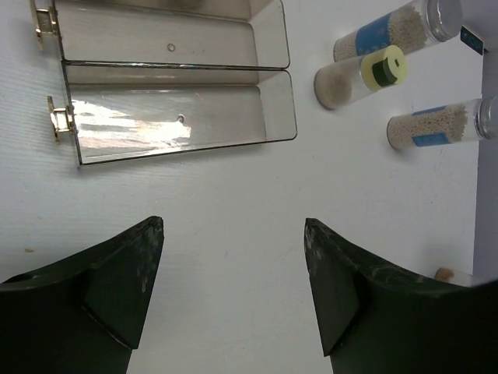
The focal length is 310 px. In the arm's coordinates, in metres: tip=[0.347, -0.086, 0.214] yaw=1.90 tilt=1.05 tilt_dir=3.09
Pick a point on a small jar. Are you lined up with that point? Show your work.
Small jar: at (468, 121)
Spot straight below the gripper: (135, 214)
Offset right in the picture ≈ 0.414 m
Offset up in the picture ≈ 0.125 m
Picture right, in the arm's axes = (cos(yaw), sin(yaw)) = (cos(1.90), sin(1.90)) = (-0.323, 0.946)
Picture up, in the arm's axes = (-sin(yaw), cos(yaw)) = (-0.946, -0.323)
Move = offset right × picture right + offset up × picture up = 0.414 × (-0.323, 0.946) + 0.125 × (-0.946, -0.323) = (-0.252, 0.351) m
New position = tip + move = (0.347, -0.086) + (-0.252, 0.351) = (0.095, 0.265) m
Length of the move = √((-0.252)² + 0.351²) = 0.432 m
Lined up (within 0.02 m)? 0.432 ≥ 0.02, so no
